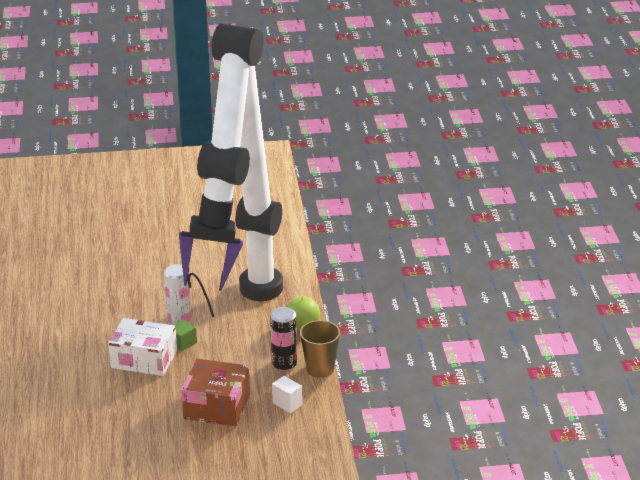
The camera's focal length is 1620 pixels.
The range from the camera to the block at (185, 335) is 11.2 feet.
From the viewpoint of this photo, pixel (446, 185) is 18.6 feet away.
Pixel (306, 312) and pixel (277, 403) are 0.8 feet apart.
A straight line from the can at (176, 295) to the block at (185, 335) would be 0.3 feet long.
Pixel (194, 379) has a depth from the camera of 10.6 feet.
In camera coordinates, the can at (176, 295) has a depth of 11.3 feet.
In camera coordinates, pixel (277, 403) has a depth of 10.7 feet.
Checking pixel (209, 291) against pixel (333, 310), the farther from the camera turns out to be pixel (333, 310).
